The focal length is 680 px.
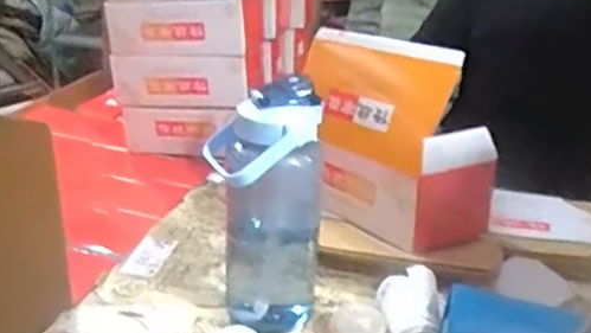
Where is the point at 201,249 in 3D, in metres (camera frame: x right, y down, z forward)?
(-0.141, 0.125, 1.019)

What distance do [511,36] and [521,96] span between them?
4.84 inches

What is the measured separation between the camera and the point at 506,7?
1308 mm

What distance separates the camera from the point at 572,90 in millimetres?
1351

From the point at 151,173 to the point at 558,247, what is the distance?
2.897 feet

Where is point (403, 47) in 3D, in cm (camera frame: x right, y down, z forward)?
(14.7, -16.2, 95.4)

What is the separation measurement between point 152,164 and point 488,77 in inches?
29.16

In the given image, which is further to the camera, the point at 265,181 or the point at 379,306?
the point at 379,306

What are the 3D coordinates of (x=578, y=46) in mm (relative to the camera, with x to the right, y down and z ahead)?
(526, -223, 1320)

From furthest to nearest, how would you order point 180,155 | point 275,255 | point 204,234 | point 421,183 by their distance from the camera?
point 180,155 > point 204,234 > point 421,183 > point 275,255

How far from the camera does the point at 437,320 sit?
786mm

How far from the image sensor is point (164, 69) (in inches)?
56.79

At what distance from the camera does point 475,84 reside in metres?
1.376

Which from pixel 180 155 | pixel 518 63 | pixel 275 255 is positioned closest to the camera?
pixel 275 255

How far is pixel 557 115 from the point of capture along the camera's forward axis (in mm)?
1371

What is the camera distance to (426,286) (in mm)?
847

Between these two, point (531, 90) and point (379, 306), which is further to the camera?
point (531, 90)

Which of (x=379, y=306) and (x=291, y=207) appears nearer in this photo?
(x=291, y=207)

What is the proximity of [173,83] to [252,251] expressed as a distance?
752 millimetres

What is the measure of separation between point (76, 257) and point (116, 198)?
420 millimetres

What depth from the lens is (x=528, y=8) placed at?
130.5 centimetres

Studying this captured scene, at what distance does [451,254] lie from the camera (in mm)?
947

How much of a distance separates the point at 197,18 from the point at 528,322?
918 millimetres
